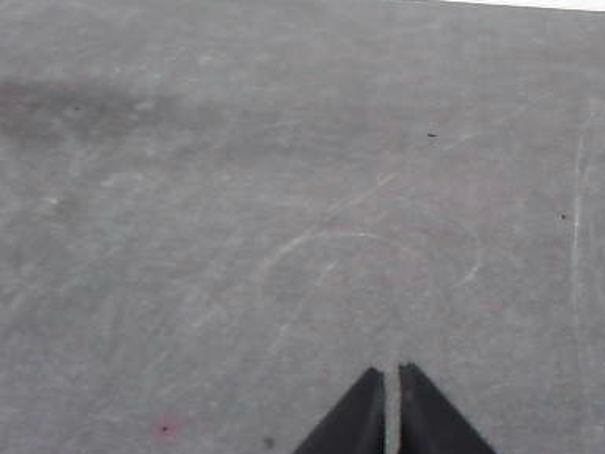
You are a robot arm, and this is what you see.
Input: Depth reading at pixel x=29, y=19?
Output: around 60.4 cm
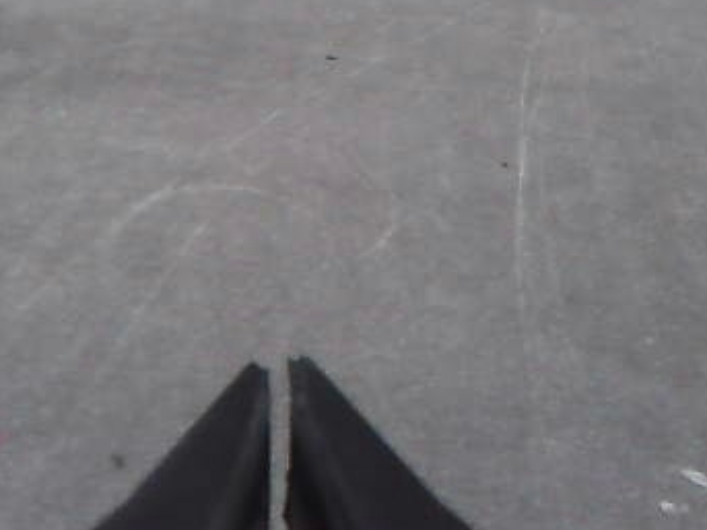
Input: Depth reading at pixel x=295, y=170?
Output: around 36.4 cm
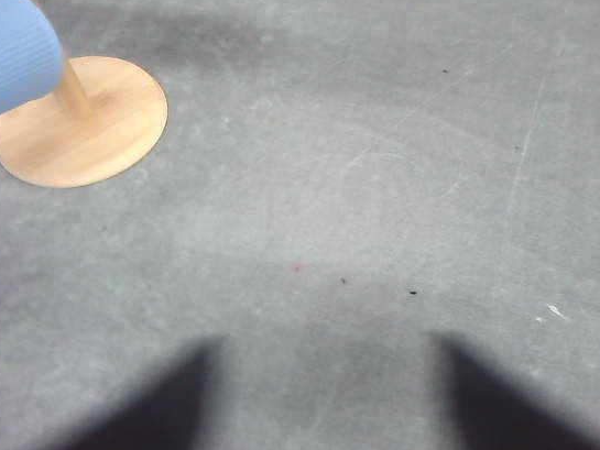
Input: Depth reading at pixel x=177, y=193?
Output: around 42.2 cm
